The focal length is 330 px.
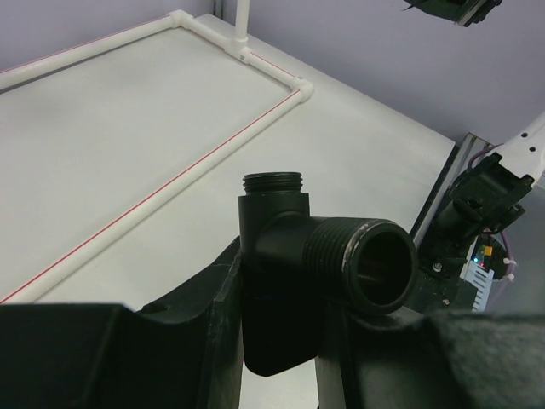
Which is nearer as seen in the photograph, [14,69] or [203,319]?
[203,319]

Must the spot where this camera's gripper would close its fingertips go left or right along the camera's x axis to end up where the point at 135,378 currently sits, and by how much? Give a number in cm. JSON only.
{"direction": "left", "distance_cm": 2.1}

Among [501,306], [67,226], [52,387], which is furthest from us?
[501,306]

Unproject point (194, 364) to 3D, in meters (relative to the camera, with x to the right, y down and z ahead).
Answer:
(-0.016, 0.031, 0.064)

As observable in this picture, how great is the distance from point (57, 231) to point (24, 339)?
0.49 metres

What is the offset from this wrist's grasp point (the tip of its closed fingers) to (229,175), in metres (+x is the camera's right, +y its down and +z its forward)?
(-0.079, -0.067, 0.398)

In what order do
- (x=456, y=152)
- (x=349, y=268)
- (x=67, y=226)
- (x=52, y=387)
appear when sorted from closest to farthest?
1. (x=52, y=387)
2. (x=349, y=268)
3. (x=67, y=226)
4. (x=456, y=152)

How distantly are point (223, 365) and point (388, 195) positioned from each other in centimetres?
53.9

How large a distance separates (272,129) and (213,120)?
0.11 meters

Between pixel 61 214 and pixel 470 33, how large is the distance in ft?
2.50

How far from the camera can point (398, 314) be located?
2.81 inches

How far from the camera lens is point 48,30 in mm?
621

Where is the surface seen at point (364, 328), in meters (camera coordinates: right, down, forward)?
(0.016, 0.023, 0.062)

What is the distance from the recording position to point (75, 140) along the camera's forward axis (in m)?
0.54

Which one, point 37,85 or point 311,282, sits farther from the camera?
point 37,85

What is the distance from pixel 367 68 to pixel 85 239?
0.68 meters

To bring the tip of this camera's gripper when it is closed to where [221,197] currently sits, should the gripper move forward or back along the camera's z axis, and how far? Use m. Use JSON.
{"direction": "forward", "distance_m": 0.369}

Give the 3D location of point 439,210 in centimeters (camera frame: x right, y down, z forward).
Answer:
(27.6, 1.0, 56.0)

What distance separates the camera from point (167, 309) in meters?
0.07

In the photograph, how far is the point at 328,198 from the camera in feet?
1.82

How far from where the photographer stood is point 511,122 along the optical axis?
26.45 inches

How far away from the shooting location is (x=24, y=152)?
508mm

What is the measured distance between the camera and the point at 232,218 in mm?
498

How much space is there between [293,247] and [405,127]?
712 millimetres

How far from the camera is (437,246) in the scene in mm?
515

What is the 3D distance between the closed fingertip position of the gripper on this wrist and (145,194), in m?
0.41

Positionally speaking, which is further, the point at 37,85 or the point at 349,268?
the point at 37,85
